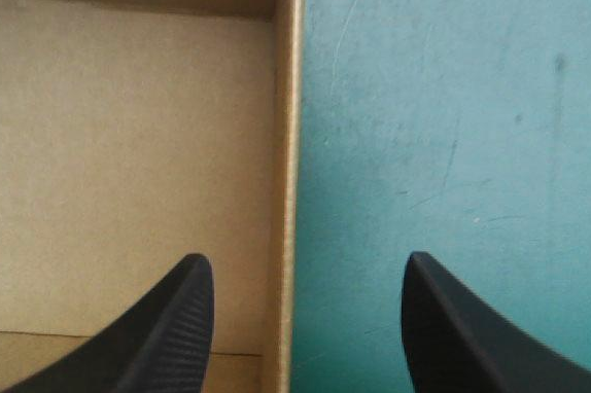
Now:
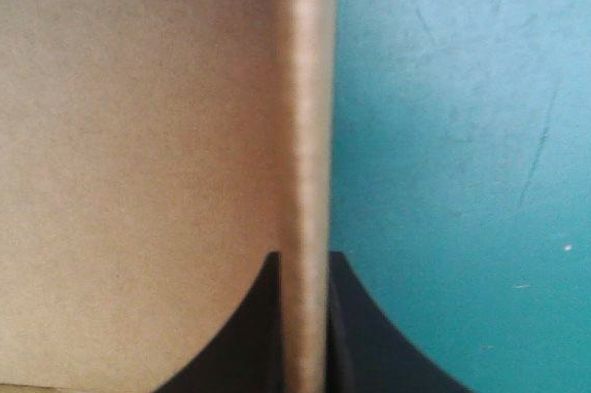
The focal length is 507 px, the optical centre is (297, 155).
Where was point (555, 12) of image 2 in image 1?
[454, 72]
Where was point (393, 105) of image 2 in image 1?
[365, 120]
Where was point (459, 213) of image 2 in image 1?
[405, 193]
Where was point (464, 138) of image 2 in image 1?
[407, 143]
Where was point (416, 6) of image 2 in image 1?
[378, 64]
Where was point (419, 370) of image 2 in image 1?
on the gripper
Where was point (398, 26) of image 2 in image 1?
[368, 74]
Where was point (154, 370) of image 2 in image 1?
hidden
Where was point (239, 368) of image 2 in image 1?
on the gripper
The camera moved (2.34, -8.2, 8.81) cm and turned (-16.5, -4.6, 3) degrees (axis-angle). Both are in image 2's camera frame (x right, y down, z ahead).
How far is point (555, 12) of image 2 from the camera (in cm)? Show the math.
Match in image 1: (454, 72)
Lens distortion: small
Corrected for the turn = (454, 72) rotated by (16.5, 4.6, -3) degrees = (509, -106)
Disparity in y = -106 - 12 = -118 px
Pixels from centre = -106 - 155 = -261 px
Depth = (focal length * move down - pixels from centre * move ahead) / disparity = (507 * (-8.2) - (-261) * 8.81) / (-118) = (-4157.4 - (-2299.41)) / (-118) = -1857.99 / (-118) = 15.7 cm
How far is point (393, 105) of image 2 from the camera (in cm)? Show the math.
Match in image 1: (365, 120)
Lens distortion: small
Corrected for the turn = (365, 120) rotated by (16.5, 4.6, -3) degrees = (407, -41)
Disparity in y = -41 - 105 = -146 px
Pixels from centre = -41 - 155 = -196 px
Depth = (focal length * move down - pixels from centre * move ahead) / disparity = (507 * (-8.2) - (-196) * 8.81) / (-146) = (-4157.4 - (-1726.76)) / (-146) = -2430.64 / (-146) = 16.6 cm
